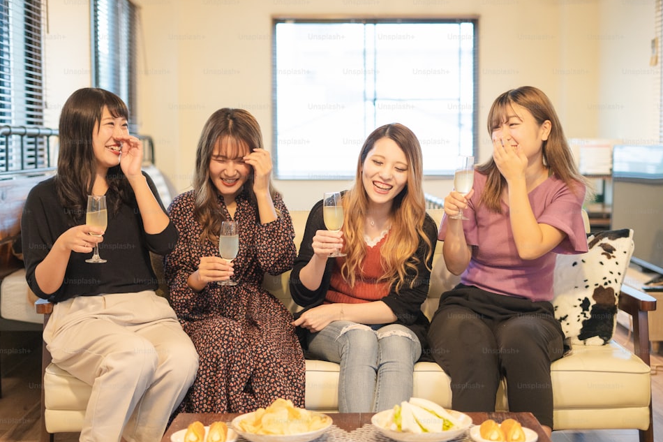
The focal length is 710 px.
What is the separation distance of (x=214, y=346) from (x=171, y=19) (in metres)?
4.99

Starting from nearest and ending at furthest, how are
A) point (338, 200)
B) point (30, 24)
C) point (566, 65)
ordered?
point (338, 200) → point (30, 24) → point (566, 65)

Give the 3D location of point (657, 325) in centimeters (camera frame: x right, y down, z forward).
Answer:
(169, 54, 371)

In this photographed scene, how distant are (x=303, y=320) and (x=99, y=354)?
641 millimetres

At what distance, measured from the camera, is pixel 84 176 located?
2.34 m

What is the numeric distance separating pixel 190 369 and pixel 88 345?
1.01 ft

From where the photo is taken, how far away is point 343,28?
6772 mm

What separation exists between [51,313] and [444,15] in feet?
17.5

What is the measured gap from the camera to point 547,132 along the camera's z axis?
244cm

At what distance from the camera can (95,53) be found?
510 cm

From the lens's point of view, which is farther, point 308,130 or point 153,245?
point 308,130

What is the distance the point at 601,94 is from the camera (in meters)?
6.57

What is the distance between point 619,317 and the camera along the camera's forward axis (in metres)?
4.34

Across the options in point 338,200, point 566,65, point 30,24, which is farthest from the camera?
point 566,65

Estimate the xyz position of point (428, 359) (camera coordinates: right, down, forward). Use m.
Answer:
(0.31, 0.44, 2.28)

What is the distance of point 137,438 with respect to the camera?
2070mm

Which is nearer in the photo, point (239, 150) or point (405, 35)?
point (239, 150)

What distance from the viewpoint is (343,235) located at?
7.97 ft

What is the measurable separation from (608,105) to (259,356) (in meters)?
5.21

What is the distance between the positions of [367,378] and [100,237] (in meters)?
0.89

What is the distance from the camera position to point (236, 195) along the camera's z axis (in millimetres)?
2525

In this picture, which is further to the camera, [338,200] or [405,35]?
[405,35]

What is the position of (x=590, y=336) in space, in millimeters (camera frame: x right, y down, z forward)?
(883, 393, 2435)
